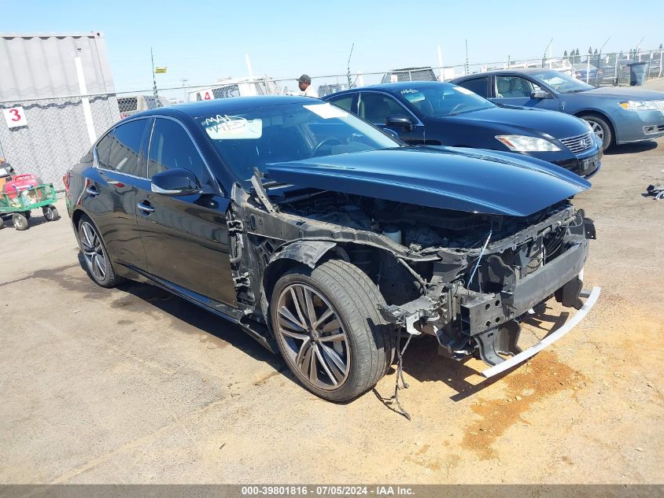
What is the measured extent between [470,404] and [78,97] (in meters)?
11.7

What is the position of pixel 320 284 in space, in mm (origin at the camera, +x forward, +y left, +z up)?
(2992, 61, -190)

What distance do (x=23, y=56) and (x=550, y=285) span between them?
1247 centimetres

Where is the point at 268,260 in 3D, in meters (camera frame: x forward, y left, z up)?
(3.45, 0.39, -0.07)

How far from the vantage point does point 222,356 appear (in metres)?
3.96

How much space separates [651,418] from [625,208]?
14.5 ft

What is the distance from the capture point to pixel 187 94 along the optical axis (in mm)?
13505

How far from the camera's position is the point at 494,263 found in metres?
2.83

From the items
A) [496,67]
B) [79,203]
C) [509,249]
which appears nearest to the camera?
[509,249]

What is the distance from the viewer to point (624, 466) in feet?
8.32

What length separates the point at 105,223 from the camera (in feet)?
16.5

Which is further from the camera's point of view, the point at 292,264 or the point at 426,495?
the point at 292,264

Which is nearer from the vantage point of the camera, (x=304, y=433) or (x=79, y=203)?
(x=304, y=433)

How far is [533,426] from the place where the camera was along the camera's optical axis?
2880mm

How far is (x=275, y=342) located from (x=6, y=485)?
1.61 meters

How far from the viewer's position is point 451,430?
9.54 ft

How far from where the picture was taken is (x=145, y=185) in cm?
433

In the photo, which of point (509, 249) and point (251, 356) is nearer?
point (509, 249)

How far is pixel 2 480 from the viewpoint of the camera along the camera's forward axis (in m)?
2.88

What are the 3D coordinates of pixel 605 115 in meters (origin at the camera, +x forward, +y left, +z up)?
(9.84, -4.83, 2.36)

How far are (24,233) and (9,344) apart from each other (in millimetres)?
5008

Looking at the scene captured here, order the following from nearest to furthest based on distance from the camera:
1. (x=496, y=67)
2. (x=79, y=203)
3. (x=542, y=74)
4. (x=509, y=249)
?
1. (x=509, y=249)
2. (x=79, y=203)
3. (x=542, y=74)
4. (x=496, y=67)

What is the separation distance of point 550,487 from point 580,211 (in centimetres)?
182
